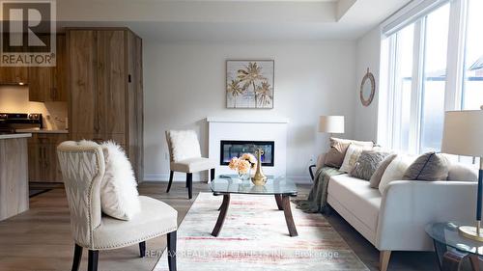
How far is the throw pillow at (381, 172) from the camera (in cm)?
269.7
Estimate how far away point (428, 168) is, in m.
2.088
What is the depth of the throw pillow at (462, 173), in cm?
209.8
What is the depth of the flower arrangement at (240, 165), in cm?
293.4
